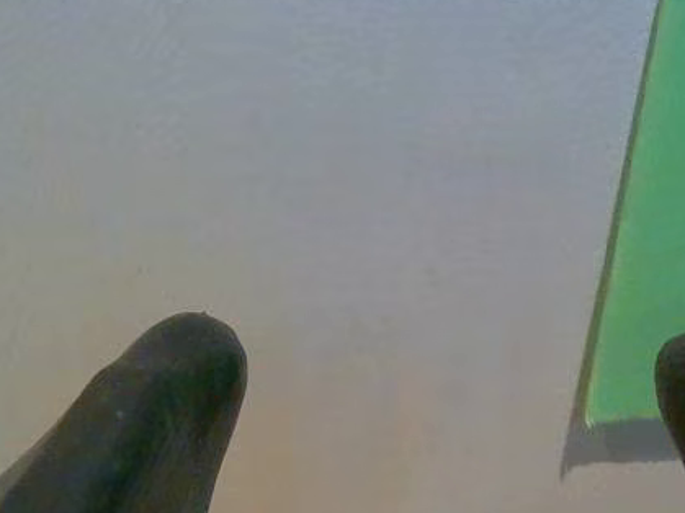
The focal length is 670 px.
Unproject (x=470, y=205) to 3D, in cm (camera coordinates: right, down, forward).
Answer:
(4.9, -2.0, 25.5)

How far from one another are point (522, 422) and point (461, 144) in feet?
0.494

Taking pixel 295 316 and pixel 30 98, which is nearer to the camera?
pixel 30 98

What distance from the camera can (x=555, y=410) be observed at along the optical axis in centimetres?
31.3

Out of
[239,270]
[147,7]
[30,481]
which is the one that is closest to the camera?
[30,481]

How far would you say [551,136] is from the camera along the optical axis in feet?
0.788

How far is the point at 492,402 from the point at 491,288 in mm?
67

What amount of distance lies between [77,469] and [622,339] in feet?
0.877

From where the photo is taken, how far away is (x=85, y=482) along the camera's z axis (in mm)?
62

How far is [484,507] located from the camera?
1.150 feet

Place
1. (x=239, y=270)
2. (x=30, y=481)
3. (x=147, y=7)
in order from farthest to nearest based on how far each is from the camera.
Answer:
(x=239, y=270) > (x=147, y=7) > (x=30, y=481)

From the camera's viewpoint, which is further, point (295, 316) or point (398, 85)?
point (295, 316)

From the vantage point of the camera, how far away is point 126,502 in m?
0.063

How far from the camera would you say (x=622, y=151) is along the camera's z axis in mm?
241

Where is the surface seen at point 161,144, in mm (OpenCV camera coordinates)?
(-62, -38, 237)

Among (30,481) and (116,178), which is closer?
(30,481)

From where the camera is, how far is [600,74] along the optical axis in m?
0.228

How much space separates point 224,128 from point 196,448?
0.553ft

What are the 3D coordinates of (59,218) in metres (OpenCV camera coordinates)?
(-0.101, -0.013, 0.249)

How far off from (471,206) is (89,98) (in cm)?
13.9

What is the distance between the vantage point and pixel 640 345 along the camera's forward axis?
285 mm

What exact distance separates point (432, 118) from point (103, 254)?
0.433 feet

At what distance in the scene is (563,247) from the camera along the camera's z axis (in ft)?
0.866
